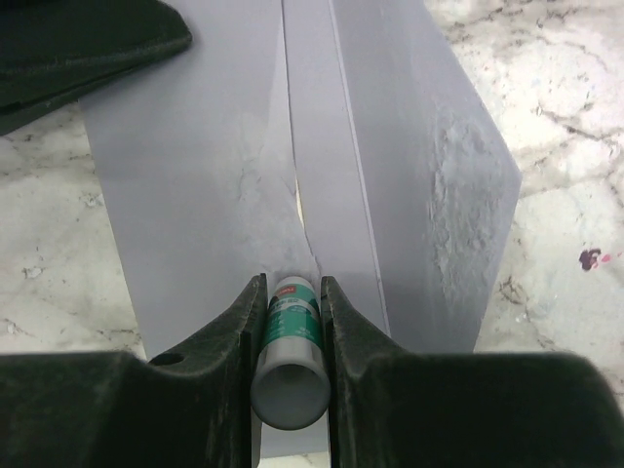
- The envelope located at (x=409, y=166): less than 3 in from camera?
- No
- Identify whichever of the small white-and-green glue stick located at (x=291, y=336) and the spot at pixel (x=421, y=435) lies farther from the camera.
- The small white-and-green glue stick located at (x=291, y=336)
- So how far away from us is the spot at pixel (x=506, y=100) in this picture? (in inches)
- 5.9 in
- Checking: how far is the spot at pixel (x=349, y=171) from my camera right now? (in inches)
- 6.2 in
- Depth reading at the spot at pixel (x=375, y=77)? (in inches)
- 5.9 in
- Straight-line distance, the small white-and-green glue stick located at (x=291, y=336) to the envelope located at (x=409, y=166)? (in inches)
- 3.5 in
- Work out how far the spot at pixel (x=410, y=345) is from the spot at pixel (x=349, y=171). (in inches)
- 3.1 in
